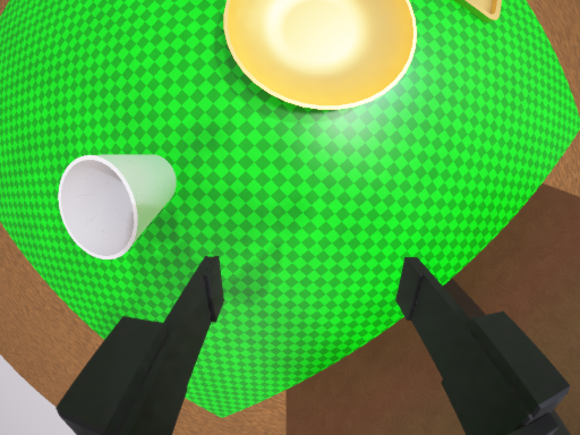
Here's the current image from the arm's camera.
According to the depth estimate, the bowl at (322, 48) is 8 in from the camera.
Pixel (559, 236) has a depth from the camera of 13 in.
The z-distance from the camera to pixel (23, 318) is 57 in.
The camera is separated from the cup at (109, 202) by 9 in.
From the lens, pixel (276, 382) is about 14 in away.
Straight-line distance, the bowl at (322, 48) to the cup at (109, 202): 10 in.
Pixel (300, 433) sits 18 in from the camera.
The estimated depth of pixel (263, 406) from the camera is 65 in.
